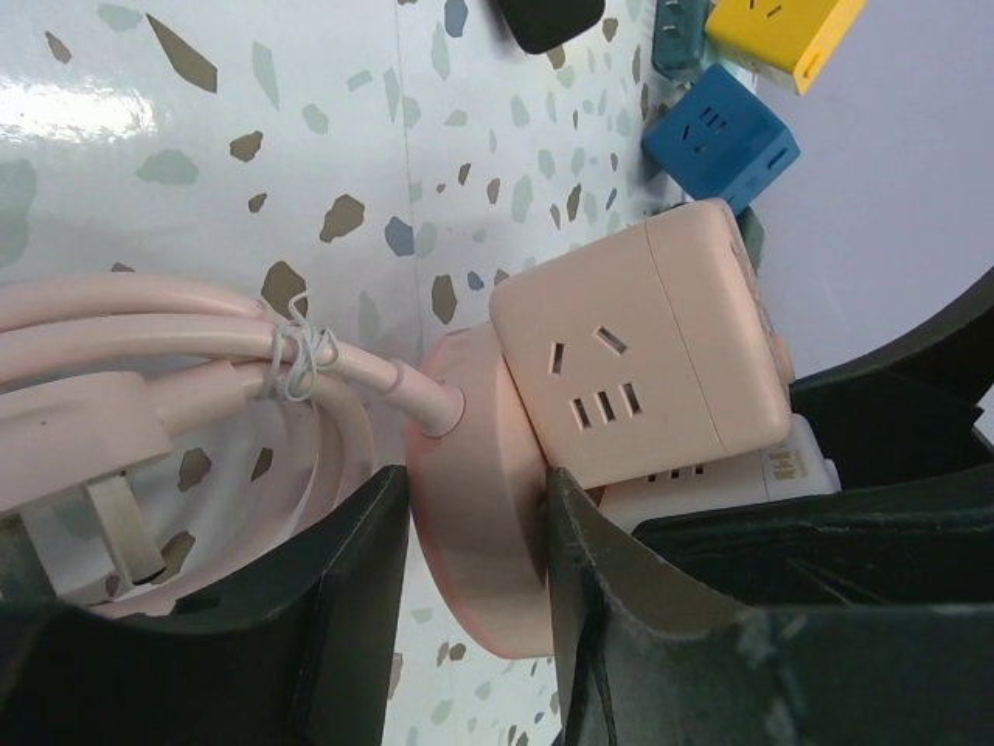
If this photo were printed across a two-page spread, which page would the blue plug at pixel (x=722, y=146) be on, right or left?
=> Right
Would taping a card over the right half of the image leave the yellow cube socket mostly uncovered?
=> No
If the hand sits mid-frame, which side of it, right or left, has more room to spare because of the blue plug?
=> Left
